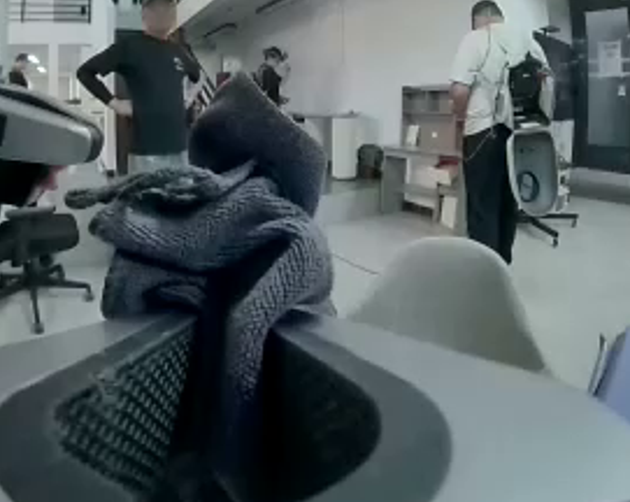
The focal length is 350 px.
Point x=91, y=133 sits 0.169 metres from the camera.
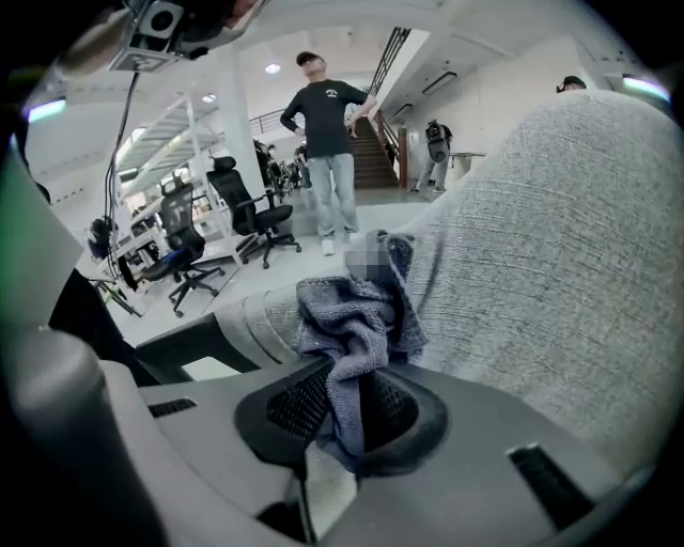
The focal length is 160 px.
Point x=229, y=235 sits 1.561 metres from the camera.
